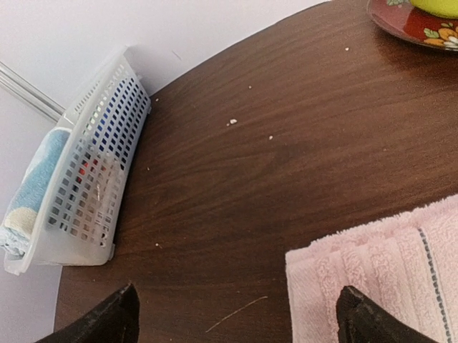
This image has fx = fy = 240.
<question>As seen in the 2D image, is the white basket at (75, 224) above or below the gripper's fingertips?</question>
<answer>above</answer>
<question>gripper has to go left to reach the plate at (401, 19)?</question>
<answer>no</answer>
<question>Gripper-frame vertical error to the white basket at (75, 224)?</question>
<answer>down 4.0 cm</answer>
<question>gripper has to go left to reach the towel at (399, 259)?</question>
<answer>no</answer>
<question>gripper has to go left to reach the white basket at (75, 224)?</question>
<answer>yes</answer>
